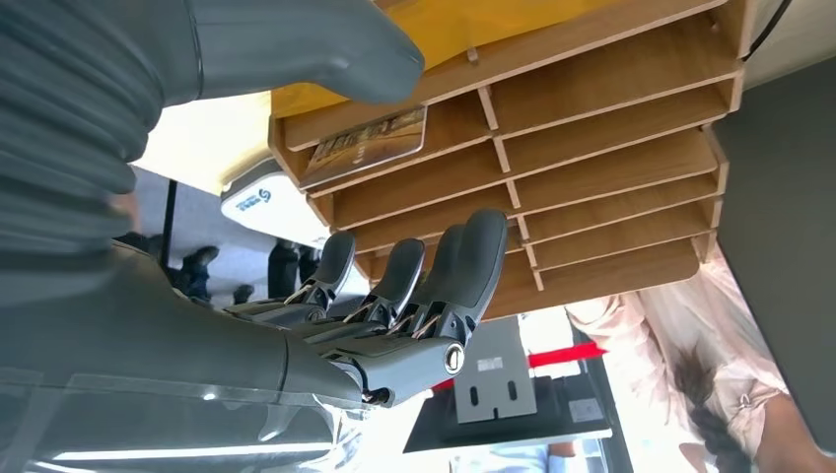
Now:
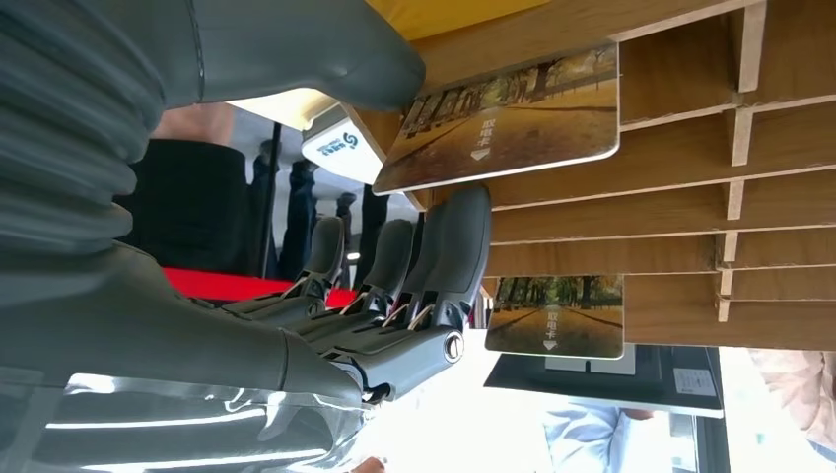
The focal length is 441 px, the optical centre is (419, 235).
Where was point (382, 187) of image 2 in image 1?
[304, 185]
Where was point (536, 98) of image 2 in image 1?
[386, 133]
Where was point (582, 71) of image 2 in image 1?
[408, 119]
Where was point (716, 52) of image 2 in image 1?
[479, 111]
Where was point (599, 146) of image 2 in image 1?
[412, 148]
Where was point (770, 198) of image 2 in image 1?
[534, 193]
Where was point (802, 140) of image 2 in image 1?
[533, 155]
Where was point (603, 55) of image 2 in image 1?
[419, 112]
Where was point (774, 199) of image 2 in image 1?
[536, 193]
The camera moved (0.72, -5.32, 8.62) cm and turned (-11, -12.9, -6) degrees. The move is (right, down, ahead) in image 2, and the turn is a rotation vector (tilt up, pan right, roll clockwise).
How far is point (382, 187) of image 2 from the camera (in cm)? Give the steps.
Same point in image 1: (304, 185)
Lens distortion: small
Without the rotation = (304, 185) rotated by (11, 12.9, 6) degrees = (414, 92)
Shift in y = 92 − 187 = -95 px
Pixels from centre = 92 − 235 = -143 px
Depth = (focal length × move down − pixels from centre × move ahead) / shift = (441 × (-5.32) − (-143) × 8.62) / (-95) = (-2346.12 − (-1232.66)) / (-95) = -1113.46 / (-95) = 11.7 cm
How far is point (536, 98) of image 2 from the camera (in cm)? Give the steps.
Same point in image 1: (386, 133)
Lens distortion: small
Without the rotation = (386, 133) rotated by (11, 12.9, 6) degrees = (504, 39)
Shift in y = 39 − 98 = -59 px
Pixels from centre = 39 − 235 = -196 px
Depth = (focal length × move down − pixels from centre × move ahead) / shift = (441 × (-5.32) − (-196) × 8.62) / (-59) = (-2346.12 − (-1689.52)) / (-59) = -656.6 / (-59) = 11.1 cm
